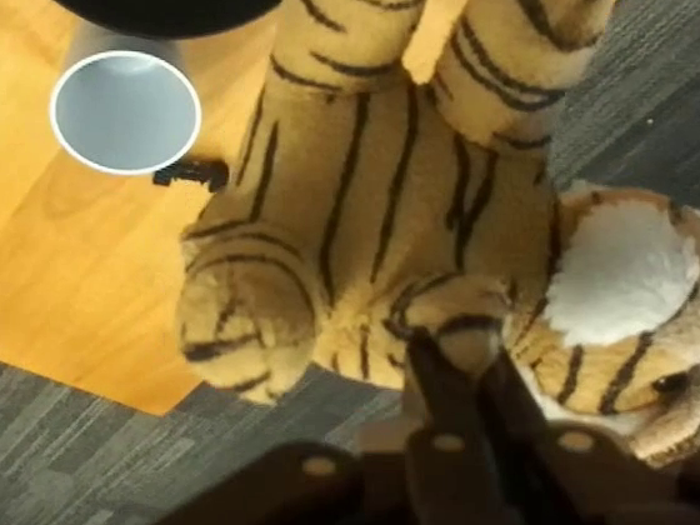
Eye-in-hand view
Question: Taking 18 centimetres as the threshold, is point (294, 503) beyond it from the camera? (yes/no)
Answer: no

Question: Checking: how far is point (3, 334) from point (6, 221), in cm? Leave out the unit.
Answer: 12.2

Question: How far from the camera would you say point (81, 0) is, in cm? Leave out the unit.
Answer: 45.2

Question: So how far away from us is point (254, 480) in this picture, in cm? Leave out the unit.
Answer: 11.5

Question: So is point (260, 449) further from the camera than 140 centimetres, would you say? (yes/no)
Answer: yes

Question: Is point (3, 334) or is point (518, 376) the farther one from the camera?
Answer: point (3, 334)

